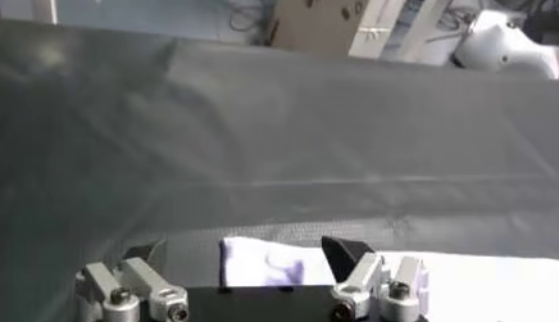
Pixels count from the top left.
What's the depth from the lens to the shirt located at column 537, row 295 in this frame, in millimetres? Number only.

324

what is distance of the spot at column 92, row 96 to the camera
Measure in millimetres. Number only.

320

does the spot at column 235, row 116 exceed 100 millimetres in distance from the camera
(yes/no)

yes

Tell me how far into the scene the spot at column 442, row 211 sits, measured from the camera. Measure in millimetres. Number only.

356

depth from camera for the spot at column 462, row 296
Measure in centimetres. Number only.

30.1

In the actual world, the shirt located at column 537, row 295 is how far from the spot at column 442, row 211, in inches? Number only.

3.3

